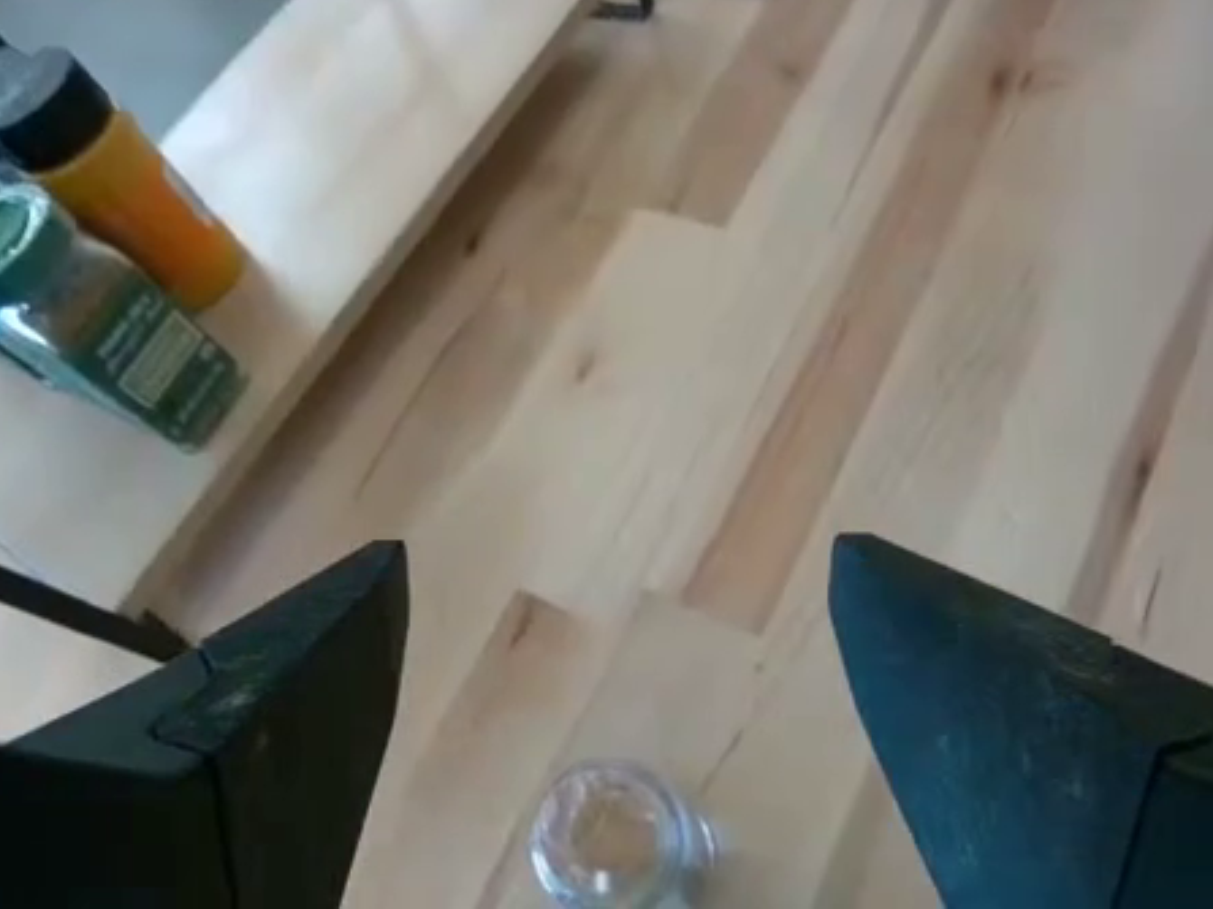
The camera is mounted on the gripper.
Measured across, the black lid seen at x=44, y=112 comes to 0.042 m.
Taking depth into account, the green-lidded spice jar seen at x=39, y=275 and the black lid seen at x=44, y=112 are 0.077 m apart.
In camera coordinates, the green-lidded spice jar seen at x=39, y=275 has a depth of 0.281 m.
